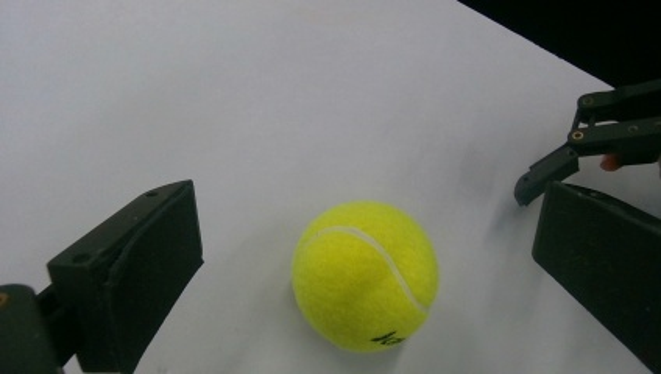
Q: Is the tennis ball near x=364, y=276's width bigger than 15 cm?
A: no
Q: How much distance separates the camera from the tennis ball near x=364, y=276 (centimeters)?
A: 12.7 cm
